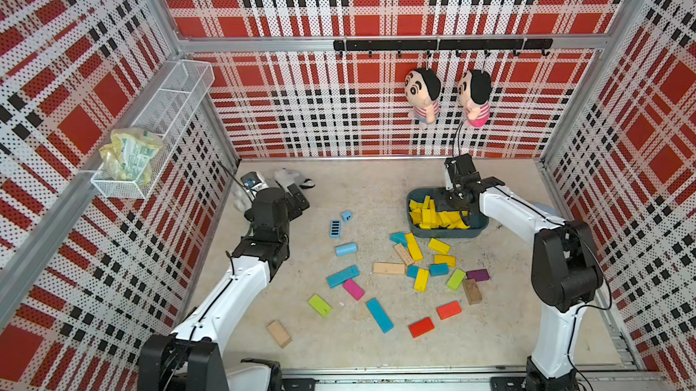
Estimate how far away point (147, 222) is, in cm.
81.1
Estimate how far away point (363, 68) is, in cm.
99.2
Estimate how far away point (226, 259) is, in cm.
98.8
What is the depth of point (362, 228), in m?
1.05
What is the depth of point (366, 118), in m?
1.16
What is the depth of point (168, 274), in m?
0.89
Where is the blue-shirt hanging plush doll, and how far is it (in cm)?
(422, 86), 92.4 cm
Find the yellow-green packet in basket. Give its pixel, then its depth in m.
(129, 154), 0.637 m
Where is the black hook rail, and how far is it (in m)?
(340, 46), 0.897 m
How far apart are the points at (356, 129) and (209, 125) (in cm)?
49.3
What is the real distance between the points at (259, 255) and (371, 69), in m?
0.66
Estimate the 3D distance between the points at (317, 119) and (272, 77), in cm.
20.6
